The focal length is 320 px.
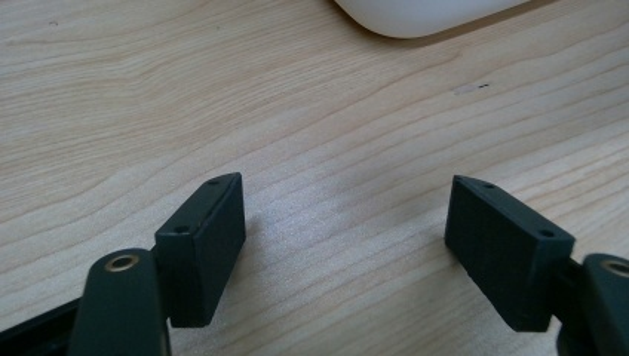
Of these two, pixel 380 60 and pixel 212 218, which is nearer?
pixel 212 218

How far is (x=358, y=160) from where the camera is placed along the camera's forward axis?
122 mm

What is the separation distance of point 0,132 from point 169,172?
73 millimetres

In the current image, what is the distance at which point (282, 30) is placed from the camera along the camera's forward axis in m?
0.158

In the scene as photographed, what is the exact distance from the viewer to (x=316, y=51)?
0.151 m

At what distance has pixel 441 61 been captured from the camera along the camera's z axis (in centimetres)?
14.9

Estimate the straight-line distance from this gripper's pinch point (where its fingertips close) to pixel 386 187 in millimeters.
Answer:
17

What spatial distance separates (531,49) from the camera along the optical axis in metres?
0.153

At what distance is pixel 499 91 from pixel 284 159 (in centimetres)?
9.9

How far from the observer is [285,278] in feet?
0.332

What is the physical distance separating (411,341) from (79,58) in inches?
7.08

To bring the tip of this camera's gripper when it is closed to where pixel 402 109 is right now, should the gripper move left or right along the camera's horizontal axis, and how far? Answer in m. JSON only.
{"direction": "right", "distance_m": 0.027}

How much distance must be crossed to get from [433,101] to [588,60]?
0.081m

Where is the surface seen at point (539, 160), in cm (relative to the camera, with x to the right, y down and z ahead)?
(8.6, -0.7, 12.2)

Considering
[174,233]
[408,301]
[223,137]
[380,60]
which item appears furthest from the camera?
[380,60]

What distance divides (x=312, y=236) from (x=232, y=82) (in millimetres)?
79

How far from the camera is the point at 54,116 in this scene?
13.1 cm

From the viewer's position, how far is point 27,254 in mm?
104

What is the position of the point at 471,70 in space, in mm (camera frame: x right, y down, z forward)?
(71, -49, 146)

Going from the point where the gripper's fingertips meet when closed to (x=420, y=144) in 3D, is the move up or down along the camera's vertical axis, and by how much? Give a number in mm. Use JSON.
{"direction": "up", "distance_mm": 21}

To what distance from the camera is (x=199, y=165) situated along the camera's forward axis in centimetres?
12.1

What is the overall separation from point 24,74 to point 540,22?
24.7 cm

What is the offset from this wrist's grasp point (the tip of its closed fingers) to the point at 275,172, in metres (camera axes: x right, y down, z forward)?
(-0.024, -0.009, 0.006)

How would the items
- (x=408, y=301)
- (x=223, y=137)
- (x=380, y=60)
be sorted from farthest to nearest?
(x=380, y=60) → (x=223, y=137) → (x=408, y=301)

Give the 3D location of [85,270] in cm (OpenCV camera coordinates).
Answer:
(-7.3, 2.9, 10.2)

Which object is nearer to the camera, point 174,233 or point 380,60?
point 174,233

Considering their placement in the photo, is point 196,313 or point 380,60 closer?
point 196,313
